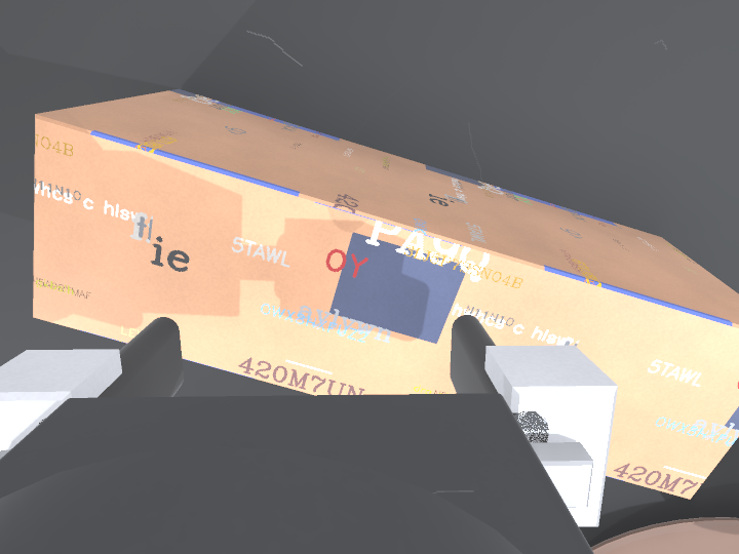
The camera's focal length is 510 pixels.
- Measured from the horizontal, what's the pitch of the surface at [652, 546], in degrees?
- 0 deg
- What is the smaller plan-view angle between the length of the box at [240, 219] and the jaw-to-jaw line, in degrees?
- 16 deg
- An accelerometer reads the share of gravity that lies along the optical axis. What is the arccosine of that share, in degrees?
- 24 deg
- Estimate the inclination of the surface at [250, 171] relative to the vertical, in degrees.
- 0 deg
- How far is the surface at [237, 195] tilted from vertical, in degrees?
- 90 deg
